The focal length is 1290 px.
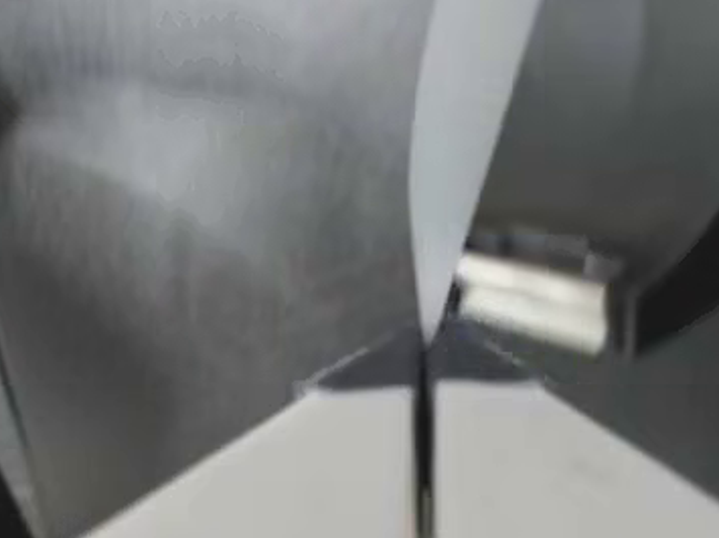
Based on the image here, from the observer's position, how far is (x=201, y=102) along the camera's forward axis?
314mm

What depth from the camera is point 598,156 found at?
0.174 metres

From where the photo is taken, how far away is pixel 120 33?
1.075 ft

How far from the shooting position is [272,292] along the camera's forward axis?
1.063 feet

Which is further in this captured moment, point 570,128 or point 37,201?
point 37,201

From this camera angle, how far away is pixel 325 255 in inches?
11.93

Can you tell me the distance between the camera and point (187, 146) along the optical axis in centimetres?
32.6

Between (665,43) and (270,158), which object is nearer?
(665,43)

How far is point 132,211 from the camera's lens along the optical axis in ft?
1.167

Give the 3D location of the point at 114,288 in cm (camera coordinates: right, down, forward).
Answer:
(-7.1, 0.6, 37.9)

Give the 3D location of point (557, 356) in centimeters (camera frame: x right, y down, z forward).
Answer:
(4.0, 1.8, 26.1)

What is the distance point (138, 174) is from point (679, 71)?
20.4cm

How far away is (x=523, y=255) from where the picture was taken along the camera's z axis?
0.173 metres

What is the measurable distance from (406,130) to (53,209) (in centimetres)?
15.4

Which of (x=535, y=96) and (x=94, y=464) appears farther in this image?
(x=94, y=464)

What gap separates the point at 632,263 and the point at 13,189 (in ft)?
0.901

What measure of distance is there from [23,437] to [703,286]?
1.139 feet

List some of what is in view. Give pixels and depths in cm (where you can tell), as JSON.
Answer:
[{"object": "small metal cutter blade", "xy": [537, 300], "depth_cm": 17.1}, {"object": "strip", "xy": [476, 69]}]
